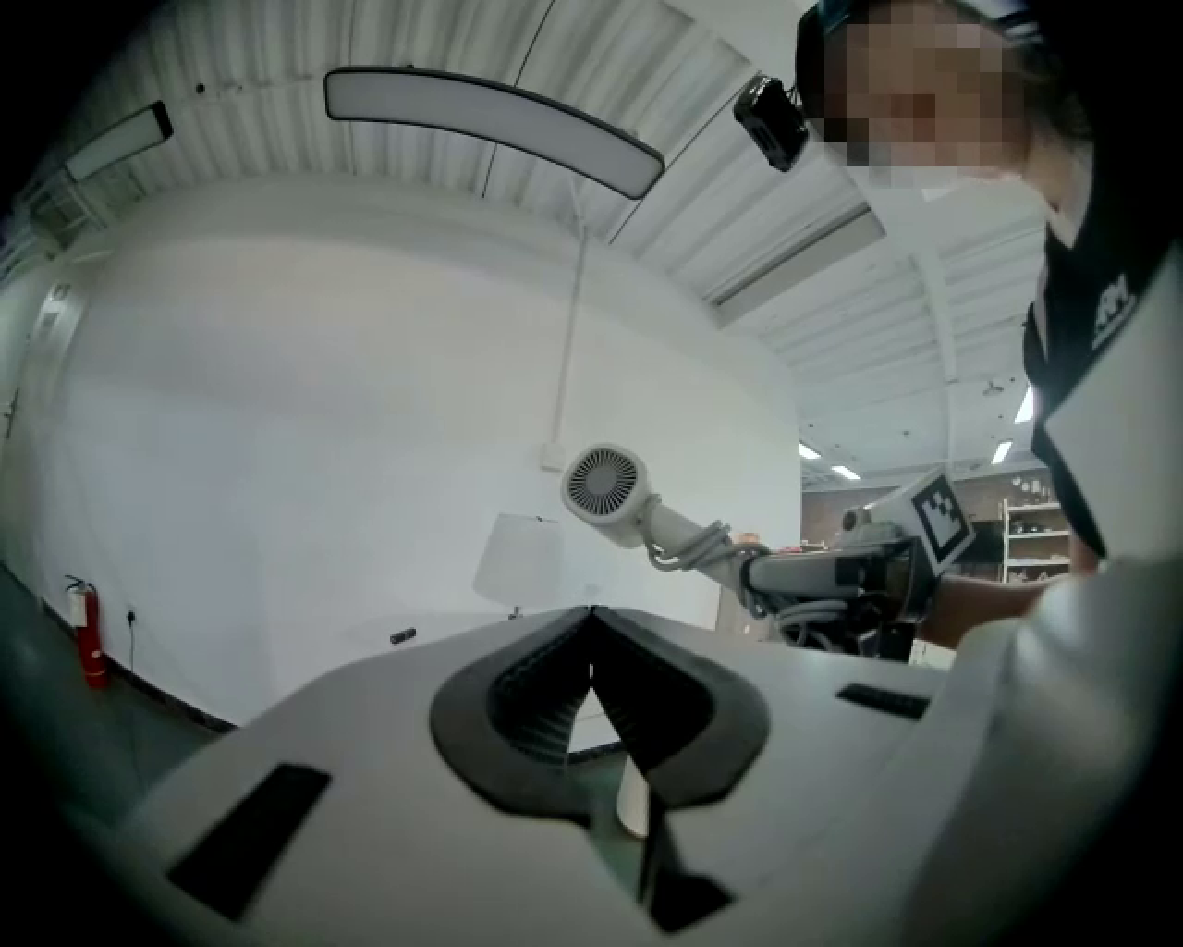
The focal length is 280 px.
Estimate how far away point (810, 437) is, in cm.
330.8
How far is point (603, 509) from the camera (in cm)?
25.7
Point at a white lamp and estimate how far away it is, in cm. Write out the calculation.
Pixel: (520, 570)
Opposite edges: (509, 606), (538, 518)
Apparent span = sqrt((538 - 509)**2 + (606 - 518)**2) = 93 px
True span ~ 18.3 cm
Distance = focal length * true span / apparent span = 280 * 18.3 / 93 = 55.1 cm
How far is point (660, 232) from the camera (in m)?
1.288
